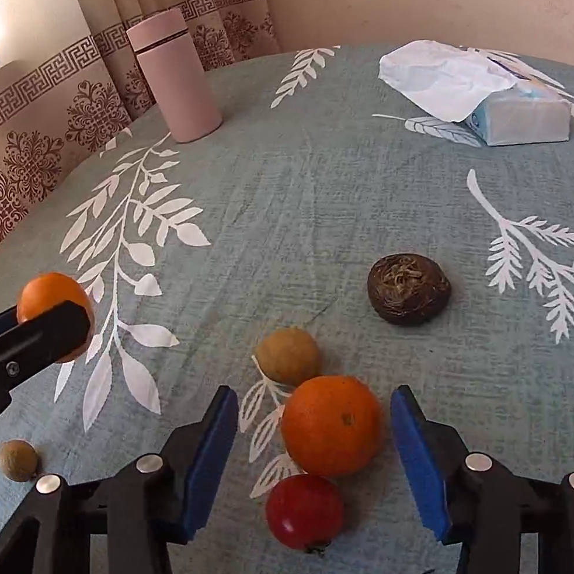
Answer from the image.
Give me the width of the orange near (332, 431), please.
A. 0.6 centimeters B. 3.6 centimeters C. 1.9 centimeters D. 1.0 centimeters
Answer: B. 3.6 centimeters
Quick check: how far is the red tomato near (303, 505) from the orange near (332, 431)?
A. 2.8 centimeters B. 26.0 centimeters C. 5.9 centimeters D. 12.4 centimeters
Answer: A. 2.8 centimeters
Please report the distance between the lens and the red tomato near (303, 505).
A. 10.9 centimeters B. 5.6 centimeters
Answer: A. 10.9 centimeters
